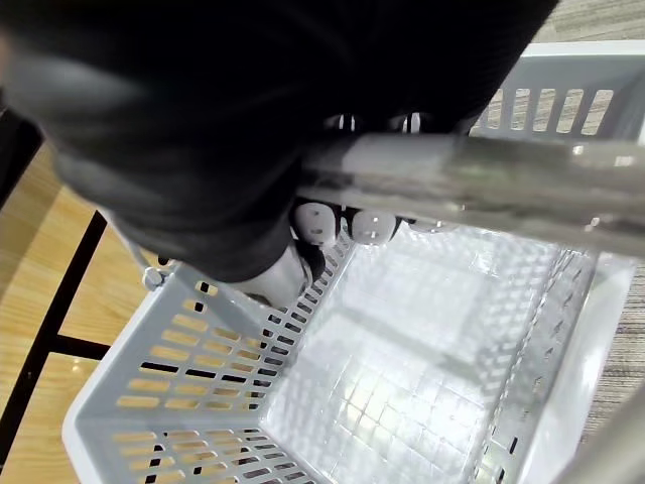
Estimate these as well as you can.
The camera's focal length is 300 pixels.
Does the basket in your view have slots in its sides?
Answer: Yes, its sides have rows of slots.
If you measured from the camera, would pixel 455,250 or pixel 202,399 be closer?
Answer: pixel 202,399
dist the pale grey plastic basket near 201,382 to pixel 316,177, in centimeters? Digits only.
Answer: 27.0
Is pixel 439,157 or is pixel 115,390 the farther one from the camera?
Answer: pixel 115,390
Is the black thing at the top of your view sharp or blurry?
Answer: Mostly blurry.
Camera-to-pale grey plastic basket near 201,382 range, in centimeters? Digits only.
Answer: 28.4
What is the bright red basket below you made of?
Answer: It's pale grey, not red; it looks like plastic.
